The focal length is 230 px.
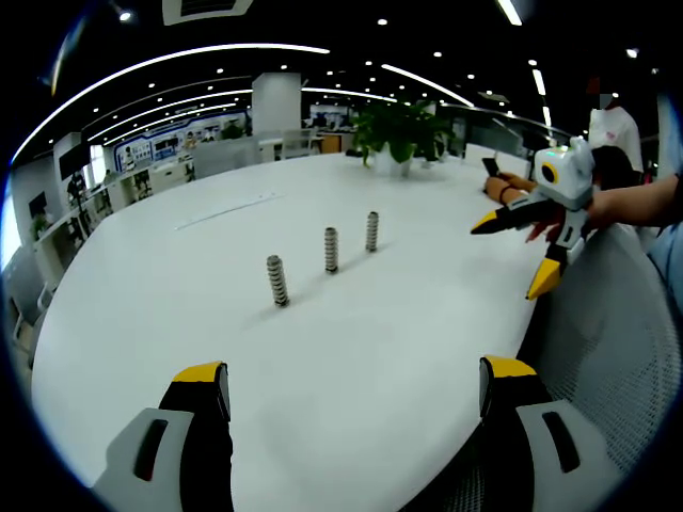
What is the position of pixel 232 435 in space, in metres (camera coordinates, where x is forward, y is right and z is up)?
(0.111, -0.089, -0.132)

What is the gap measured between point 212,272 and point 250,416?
21.3 cm

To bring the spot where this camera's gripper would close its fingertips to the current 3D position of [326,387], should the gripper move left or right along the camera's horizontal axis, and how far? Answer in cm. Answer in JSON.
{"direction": "left", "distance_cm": 2.4}

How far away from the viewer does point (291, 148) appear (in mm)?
3119

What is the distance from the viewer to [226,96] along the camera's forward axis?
456.7cm

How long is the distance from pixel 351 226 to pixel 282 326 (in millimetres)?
239

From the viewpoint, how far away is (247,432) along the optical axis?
117 mm

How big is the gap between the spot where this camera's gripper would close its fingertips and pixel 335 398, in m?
0.063

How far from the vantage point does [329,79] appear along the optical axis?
16.374 feet

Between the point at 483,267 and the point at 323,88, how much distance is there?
7.029 m

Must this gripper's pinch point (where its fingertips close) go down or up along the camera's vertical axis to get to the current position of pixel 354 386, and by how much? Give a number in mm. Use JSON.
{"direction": "down", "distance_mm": 44}

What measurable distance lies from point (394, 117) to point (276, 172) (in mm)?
484

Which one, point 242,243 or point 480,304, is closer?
point 480,304

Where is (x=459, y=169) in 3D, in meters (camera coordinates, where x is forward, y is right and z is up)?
(1.102, 0.608, 0.504)

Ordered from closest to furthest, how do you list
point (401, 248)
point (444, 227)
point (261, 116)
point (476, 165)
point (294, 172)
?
point (401, 248), point (444, 227), point (294, 172), point (476, 165), point (261, 116)

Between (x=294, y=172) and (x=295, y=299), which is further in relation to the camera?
(x=294, y=172)

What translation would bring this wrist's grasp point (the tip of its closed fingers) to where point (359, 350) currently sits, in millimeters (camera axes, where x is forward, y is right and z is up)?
(76, 3, -24)

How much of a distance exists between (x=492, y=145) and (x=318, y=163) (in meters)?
6.450

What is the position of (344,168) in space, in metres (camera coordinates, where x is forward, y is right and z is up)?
(0.860, -0.030, 0.364)

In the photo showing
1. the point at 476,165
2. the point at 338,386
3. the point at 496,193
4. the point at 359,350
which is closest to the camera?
the point at 338,386

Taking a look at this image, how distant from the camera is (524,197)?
25.3cm

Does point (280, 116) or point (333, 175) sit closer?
point (333, 175)

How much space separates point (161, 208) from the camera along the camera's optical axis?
527 mm

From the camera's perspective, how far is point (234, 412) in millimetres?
129

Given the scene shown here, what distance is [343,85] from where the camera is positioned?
17.113 feet

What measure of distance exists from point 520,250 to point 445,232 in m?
0.165

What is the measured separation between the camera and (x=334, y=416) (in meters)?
0.138
